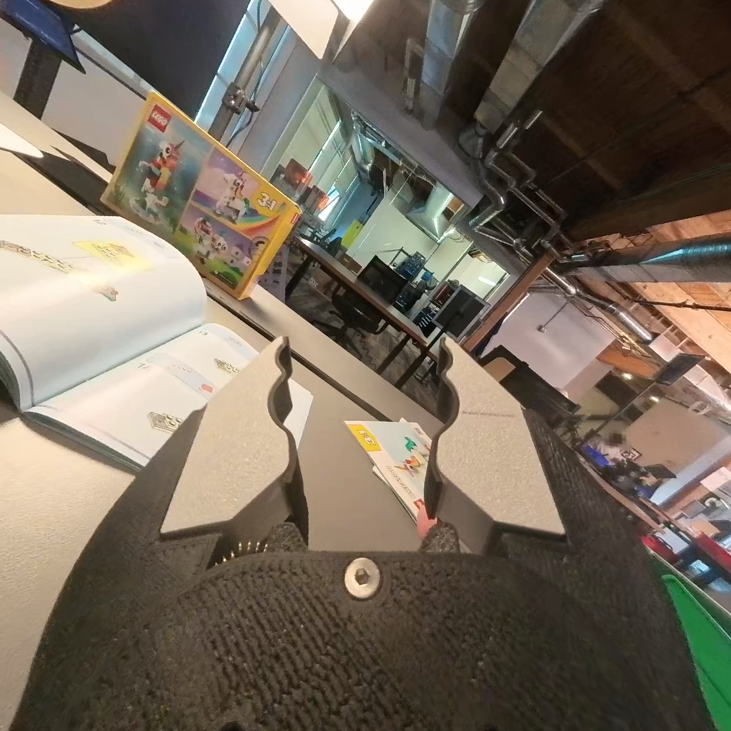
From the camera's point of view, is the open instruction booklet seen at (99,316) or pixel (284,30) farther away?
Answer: Pixel (284,30) is the more distant one.
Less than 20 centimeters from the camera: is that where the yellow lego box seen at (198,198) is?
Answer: No.
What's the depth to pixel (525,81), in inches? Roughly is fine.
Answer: That's 102 inches.
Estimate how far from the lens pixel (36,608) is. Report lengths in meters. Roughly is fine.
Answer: About 0.10 meters from the camera.
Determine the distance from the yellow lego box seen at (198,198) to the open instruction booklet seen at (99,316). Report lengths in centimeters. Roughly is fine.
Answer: 27 centimeters or so.
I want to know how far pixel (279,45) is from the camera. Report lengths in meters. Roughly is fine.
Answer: It's about 3.91 meters away.
